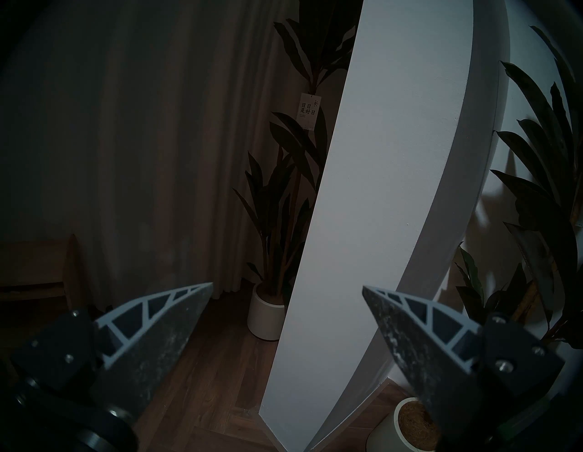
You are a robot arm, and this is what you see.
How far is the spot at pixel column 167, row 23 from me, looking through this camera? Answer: The distance between the camera and the spot at pixel column 167, row 23 comes out to 620 mm.
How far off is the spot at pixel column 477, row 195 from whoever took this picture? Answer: The picture puts the spot at pixel column 477, row 195 at a depth of 642 mm.
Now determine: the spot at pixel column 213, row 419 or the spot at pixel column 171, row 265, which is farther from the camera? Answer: Of the spot at pixel column 213, row 419 and the spot at pixel column 171, row 265, the more distant from the viewpoint is the spot at pixel column 171, row 265.
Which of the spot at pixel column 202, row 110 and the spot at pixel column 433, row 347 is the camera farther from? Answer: Of the spot at pixel column 202, row 110 and the spot at pixel column 433, row 347, the more remote from the camera is the spot at pixel column 202, row 110.
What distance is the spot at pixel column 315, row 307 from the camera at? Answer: Relative to the camera, the spot at pixel column 315, row 307 sits at a depth of 467 mm.
